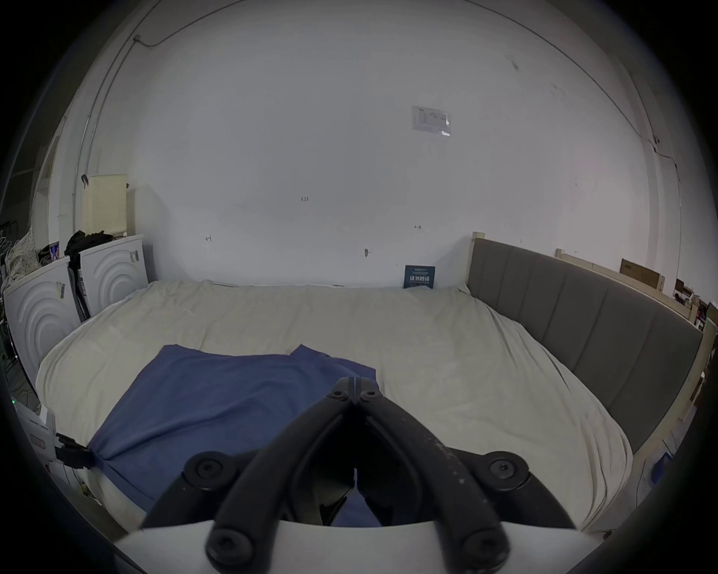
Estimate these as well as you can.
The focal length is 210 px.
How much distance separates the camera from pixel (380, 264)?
45.8 inches

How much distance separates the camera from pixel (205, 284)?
40.1 inches

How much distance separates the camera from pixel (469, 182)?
40.0 inches

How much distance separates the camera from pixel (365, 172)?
39.8 inches

